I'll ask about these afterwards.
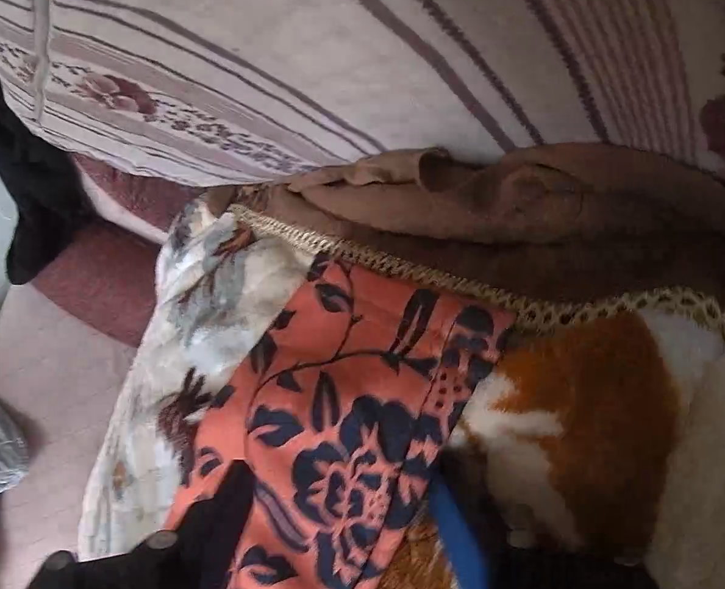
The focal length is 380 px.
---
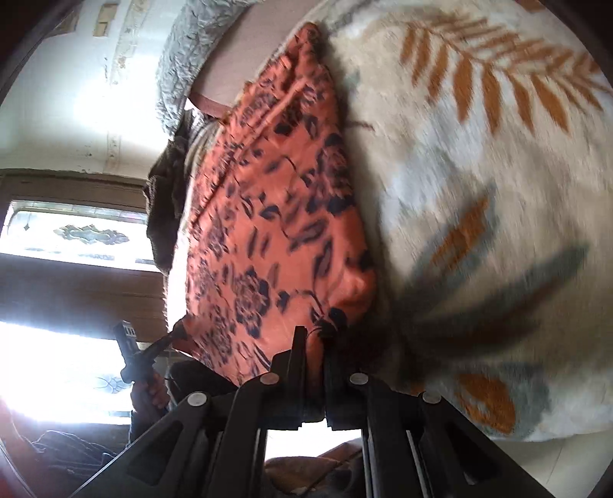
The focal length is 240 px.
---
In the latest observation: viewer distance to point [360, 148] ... 5in
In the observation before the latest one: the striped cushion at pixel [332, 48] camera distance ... 4in
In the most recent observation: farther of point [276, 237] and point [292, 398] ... point [276, 237]
